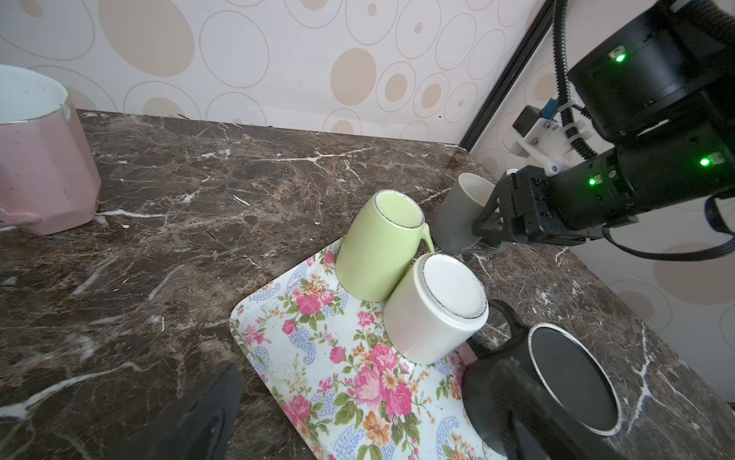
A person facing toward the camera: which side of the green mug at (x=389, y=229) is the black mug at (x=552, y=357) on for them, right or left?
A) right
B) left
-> B)
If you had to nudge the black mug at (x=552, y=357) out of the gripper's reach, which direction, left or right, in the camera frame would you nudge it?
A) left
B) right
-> B)
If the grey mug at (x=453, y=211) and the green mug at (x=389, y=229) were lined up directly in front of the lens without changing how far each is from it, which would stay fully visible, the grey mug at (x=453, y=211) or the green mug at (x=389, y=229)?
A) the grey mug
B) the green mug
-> B)
